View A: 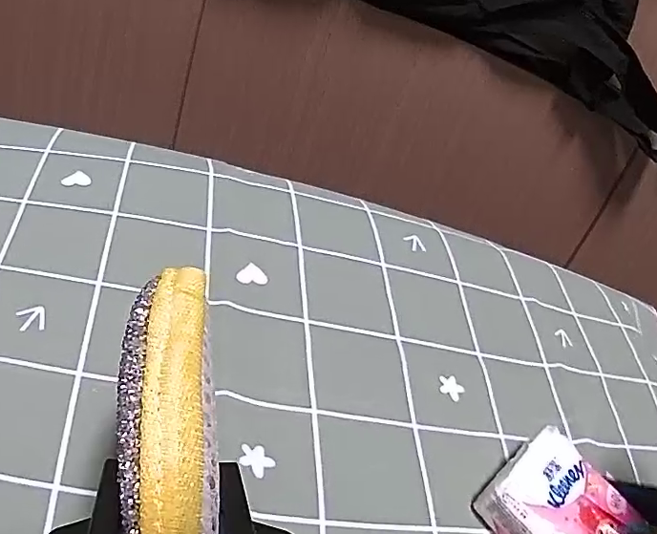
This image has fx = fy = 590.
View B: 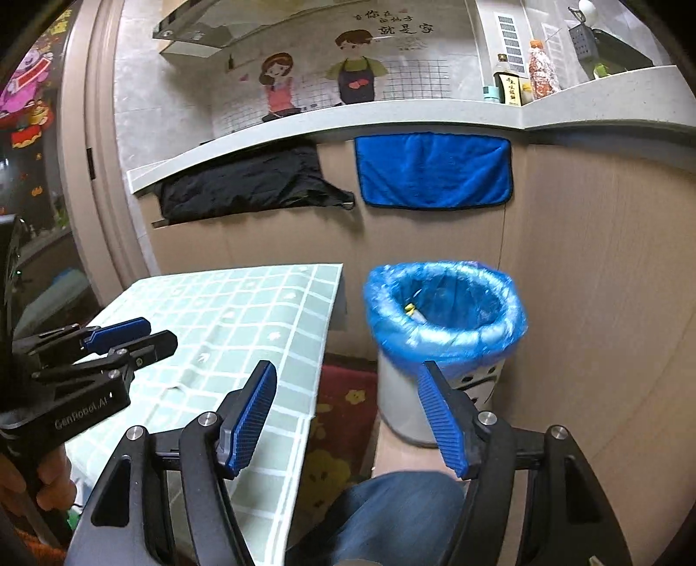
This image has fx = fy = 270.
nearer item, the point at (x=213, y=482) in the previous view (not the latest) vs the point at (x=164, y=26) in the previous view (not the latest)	The point at (x=213, y=482) in the previous view (not the latest).
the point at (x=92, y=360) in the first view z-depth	209 millimeters.
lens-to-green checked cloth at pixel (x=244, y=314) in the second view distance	407 millimeters.
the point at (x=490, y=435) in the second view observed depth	65 millimeters.
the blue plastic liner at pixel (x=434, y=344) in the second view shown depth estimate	319 millimeters.
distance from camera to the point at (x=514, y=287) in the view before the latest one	355 millimeters.
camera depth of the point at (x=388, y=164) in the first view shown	573 millimeters.
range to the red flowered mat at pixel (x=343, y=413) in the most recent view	784 millimeters.
